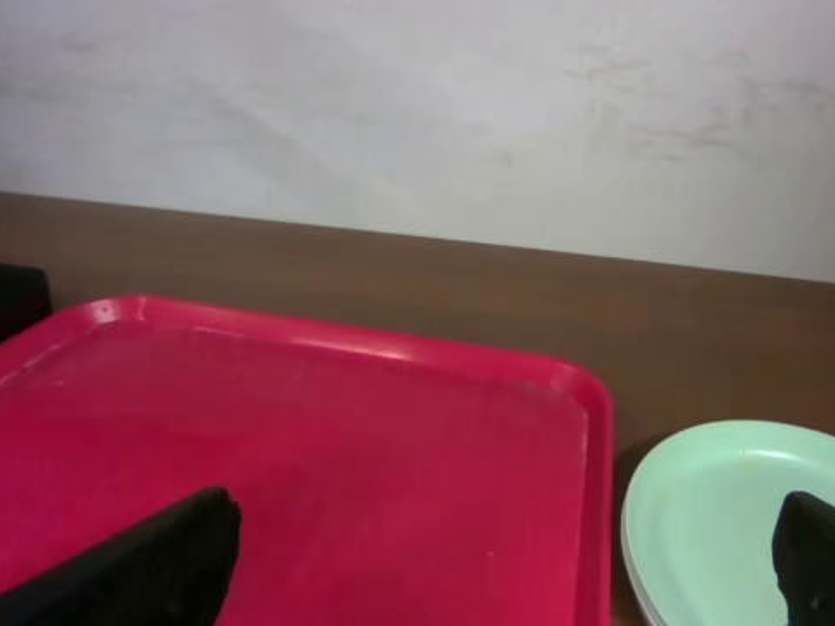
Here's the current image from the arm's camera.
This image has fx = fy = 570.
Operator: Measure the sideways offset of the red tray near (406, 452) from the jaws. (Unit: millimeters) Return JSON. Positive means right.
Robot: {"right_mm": -60}
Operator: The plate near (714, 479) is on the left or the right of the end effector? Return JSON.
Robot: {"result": "right"}
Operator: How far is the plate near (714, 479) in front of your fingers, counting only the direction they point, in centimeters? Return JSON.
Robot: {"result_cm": 19}
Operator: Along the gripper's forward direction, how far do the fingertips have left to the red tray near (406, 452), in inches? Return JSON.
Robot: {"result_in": 8}
